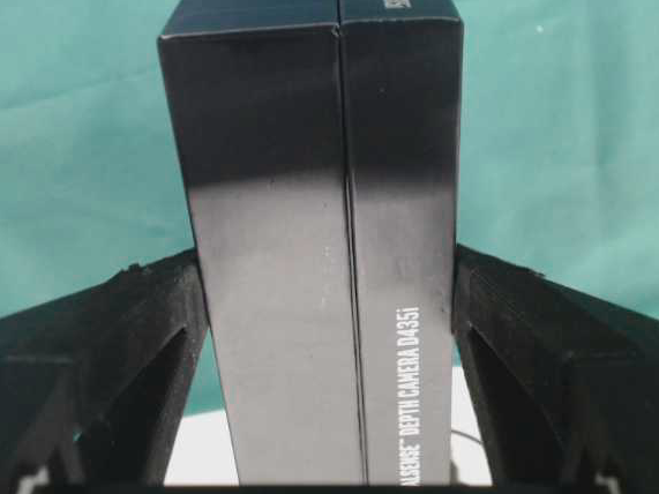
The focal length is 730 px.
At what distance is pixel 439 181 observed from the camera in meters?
0.137

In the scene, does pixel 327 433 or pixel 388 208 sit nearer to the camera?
pixel 388 208

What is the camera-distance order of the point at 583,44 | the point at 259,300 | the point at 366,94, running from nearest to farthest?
the point at 366,94 < the point at 259,300 < the point at 583,44

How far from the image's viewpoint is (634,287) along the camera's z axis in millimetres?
477

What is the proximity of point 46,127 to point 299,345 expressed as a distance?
0.305 metres

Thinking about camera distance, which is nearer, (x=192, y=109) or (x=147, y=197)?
(x=192, y=109)

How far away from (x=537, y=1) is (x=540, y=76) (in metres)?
0.041

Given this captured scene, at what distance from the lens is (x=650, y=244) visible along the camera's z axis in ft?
1.514

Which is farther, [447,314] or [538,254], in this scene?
[538,254]

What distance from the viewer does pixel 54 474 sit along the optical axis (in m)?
0.090

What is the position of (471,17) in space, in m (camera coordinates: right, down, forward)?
(0.076, -0.123, 0.392)

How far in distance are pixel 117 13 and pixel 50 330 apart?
31.5 cm

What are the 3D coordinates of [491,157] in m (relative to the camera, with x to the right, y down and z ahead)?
(0.095, -0.052, 0.431)

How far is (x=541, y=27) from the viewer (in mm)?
397

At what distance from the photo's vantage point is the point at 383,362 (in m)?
0.161

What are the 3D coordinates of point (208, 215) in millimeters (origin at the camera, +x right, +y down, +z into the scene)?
(-23, -6, 141)

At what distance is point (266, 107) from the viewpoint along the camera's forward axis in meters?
0.128

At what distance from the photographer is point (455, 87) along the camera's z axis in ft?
0.414

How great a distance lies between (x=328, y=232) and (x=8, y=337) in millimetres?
63

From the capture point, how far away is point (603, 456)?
0.293 ft

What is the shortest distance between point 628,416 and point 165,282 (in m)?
0.079

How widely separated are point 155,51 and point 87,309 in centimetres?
30.5

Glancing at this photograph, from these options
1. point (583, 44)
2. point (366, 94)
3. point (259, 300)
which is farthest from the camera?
point (583, 44)
